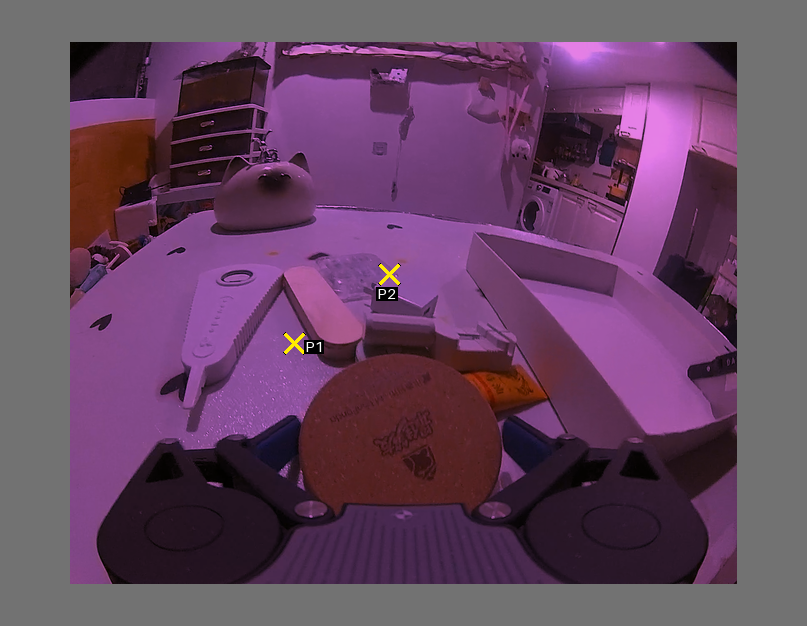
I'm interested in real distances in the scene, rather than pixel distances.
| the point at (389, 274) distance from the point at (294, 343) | 13.1 centimetres |
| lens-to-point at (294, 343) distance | 22.7 centimetres |
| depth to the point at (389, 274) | 31.3 centimetres |
